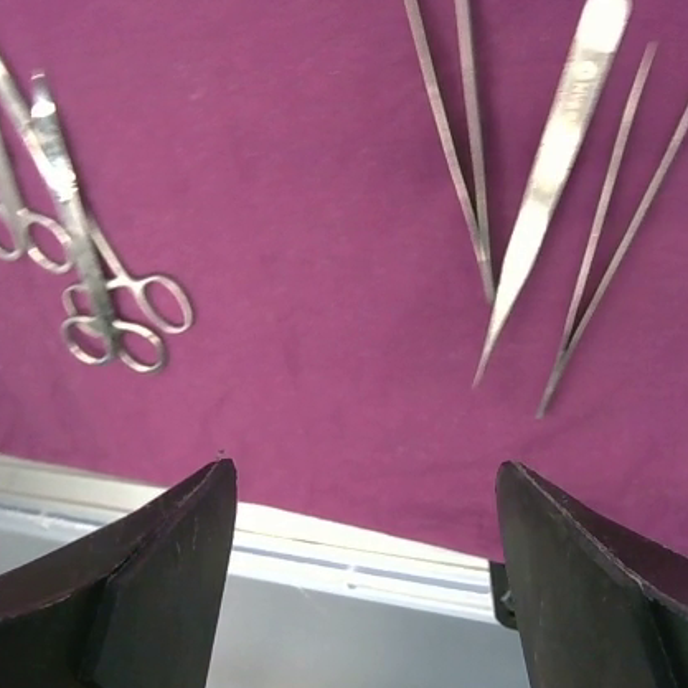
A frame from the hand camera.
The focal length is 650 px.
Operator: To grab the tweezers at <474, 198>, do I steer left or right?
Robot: right
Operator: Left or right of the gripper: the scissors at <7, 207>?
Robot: left
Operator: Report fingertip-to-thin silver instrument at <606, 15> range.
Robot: approximately 134 millimeters
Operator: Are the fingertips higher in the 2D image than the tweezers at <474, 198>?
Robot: no
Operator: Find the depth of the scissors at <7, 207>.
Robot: approximately 280 millimeters
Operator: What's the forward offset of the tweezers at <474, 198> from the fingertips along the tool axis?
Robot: approximately 102 millimeters
